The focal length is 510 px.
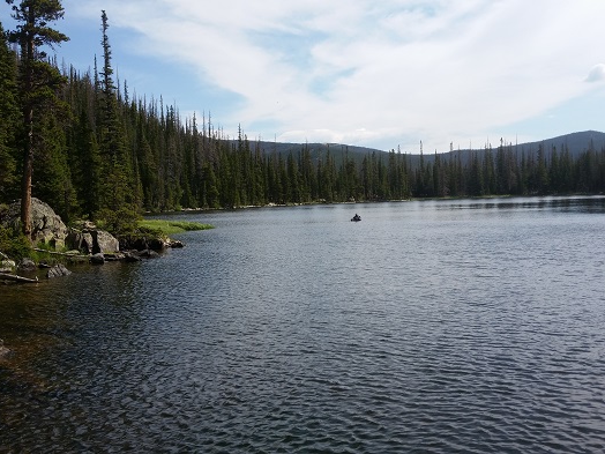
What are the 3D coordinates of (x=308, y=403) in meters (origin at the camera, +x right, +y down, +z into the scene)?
(0.20, 5.56, 16.04)

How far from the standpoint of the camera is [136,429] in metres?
14.5

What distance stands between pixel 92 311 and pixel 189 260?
22.0 metres

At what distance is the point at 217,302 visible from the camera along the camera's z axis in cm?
3139

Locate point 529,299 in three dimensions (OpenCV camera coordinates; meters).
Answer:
(13.04, 4.19, 29.15)

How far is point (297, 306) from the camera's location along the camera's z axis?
2960 centimetres

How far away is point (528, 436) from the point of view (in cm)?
1346

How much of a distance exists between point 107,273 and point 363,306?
24574mm

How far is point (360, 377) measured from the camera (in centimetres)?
1810

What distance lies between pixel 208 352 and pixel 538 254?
36.6m

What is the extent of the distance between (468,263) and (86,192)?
58558mm

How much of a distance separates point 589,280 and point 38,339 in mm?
33224

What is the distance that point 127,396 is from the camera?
16.9 m

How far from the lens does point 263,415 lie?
1531cm

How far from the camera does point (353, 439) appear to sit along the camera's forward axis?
44.5ft

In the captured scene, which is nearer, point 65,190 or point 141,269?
point 141,269

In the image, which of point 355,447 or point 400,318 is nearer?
point 355,447

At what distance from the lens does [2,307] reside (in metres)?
29.1

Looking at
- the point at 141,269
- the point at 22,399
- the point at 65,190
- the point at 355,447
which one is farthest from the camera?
the point at 65,190

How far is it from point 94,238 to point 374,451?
47.9 meters

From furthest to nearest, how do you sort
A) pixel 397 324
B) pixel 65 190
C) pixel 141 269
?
pixel 65 190 → pixel 141 269 → pixel 397 324

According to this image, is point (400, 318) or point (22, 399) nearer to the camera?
point (22, 399)

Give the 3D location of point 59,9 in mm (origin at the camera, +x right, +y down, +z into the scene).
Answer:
(-18376, -16414, 38780)
